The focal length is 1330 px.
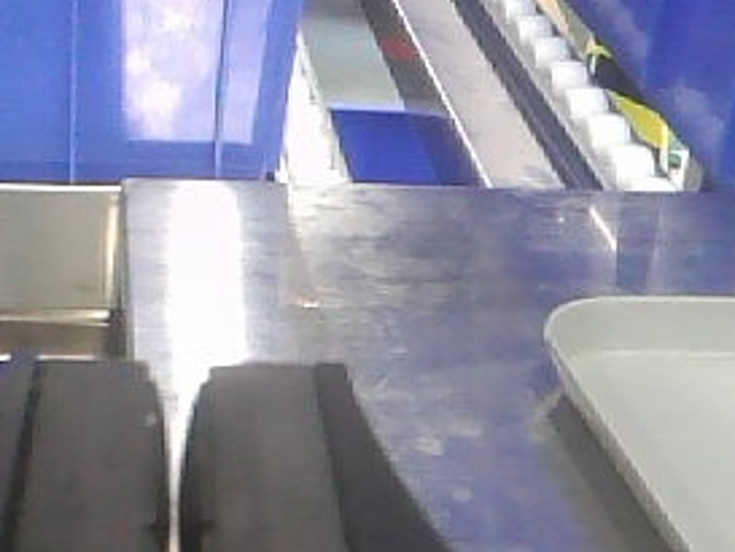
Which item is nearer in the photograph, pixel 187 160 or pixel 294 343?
pixel 294 343

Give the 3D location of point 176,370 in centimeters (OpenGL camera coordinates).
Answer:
(-6.2, -3.1, -44.1)

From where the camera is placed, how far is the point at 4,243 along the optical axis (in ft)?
1.95

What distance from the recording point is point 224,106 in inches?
23.51

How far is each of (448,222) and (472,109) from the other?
14.2 cm

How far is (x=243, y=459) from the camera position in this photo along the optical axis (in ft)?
0.33

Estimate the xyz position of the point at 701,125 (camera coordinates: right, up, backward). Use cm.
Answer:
(16.5, 7.7, -70.5)

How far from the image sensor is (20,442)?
0.10 m

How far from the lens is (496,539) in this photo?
1.260 feet

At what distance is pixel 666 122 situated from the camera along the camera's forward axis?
2.449ft

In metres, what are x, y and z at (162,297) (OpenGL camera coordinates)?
(-0.073, -0.008, -0.481)

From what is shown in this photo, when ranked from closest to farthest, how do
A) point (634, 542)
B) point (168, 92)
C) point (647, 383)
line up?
1. point (634, 542)
2. point (647, 383)
3. point (168, 92)

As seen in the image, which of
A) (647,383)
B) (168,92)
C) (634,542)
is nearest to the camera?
(634,542)

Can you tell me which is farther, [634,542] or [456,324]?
[456,324]

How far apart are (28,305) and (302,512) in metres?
0.55

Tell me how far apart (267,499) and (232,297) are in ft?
1.29

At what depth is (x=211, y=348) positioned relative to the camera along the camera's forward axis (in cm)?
45.6

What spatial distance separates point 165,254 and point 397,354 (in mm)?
102

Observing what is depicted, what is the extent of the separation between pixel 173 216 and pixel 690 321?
19.8 cm

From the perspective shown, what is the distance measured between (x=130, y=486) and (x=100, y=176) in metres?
0.51

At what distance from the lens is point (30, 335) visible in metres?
0.62

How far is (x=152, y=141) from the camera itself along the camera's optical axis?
59.5cm
